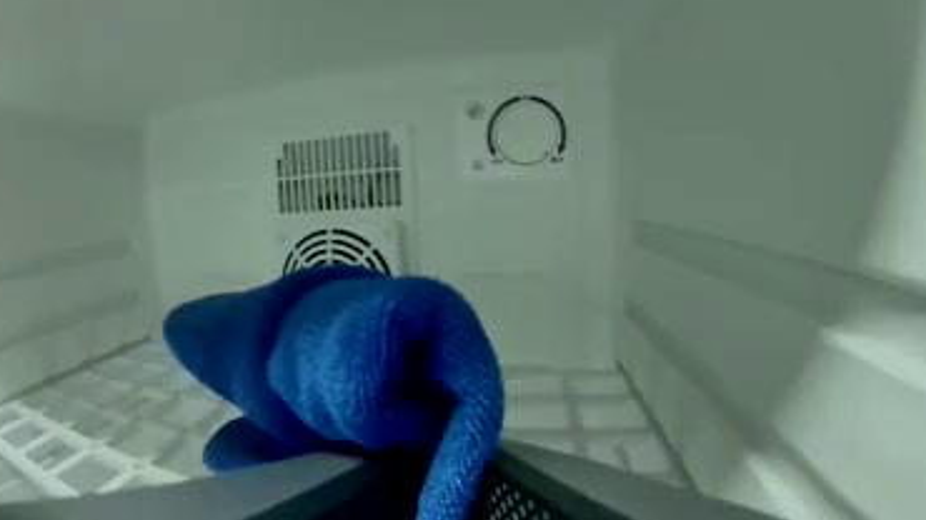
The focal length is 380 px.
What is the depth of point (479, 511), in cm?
8.4
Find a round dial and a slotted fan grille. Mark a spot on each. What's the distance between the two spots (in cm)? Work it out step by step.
Round dial: at (526, 133), depth ≈ 21.1 cm
Slotted fan grille: at (339, 176), depth ≈ 23.6 cm
Difference in the image plane ≈ 11.7 cm
Depth difference = 23.6 - 21.1 = 2.5 cm
Distance = sqrt(difference in the image plane^2 + depth difference^2) = sqrt(11.7^2 + 2.5^2) = 12.0 cm
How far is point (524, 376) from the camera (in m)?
0.216
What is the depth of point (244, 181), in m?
0.248
